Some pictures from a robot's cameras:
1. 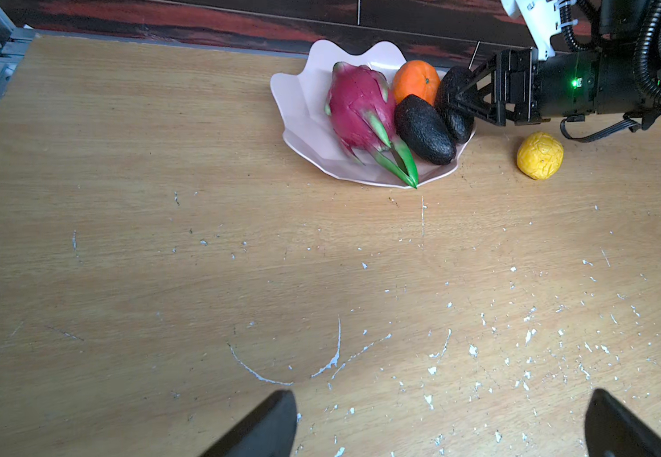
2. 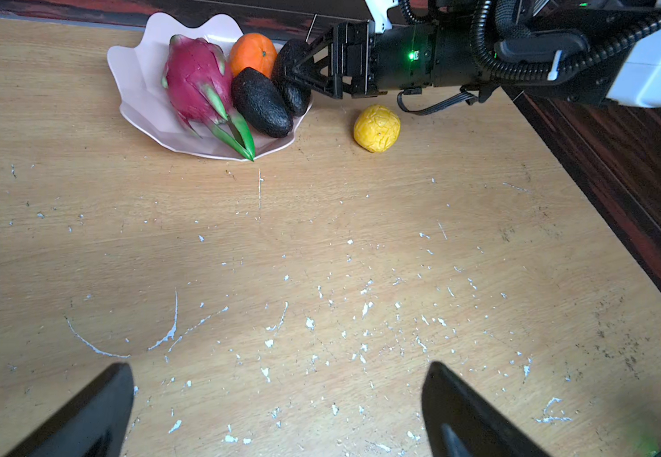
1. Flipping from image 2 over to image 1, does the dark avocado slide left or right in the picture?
right
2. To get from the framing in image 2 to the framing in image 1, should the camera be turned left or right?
left
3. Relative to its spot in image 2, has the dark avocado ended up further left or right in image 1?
right
